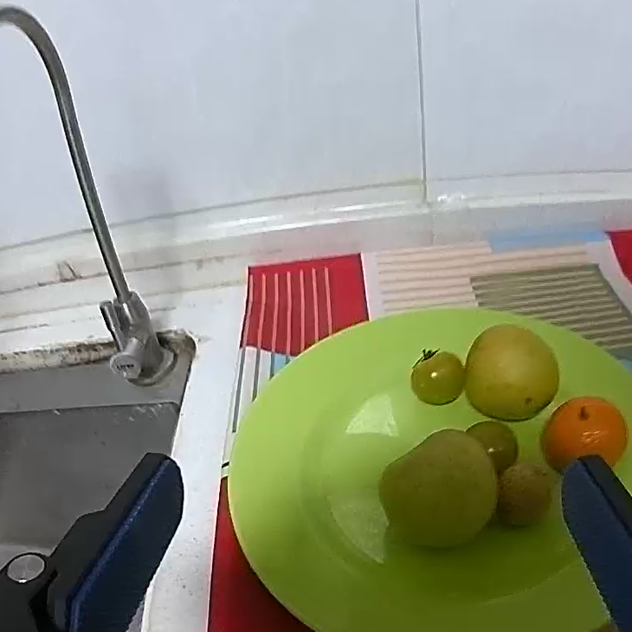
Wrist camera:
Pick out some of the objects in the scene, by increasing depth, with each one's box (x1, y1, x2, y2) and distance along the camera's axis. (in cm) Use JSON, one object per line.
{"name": "green pear", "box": [379, 429, 498, 548], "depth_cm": 20.0}
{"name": "small orange tomato", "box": [541, 397, 628, 472], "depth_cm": 22.6}
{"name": "green tomato", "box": [467, 420, 519, 474], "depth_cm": 23.9}
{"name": "green pear", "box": [465, 325, 559, 422], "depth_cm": 25.4}
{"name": "green tomato", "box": [410, 350, 465, 405], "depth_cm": 28.0}

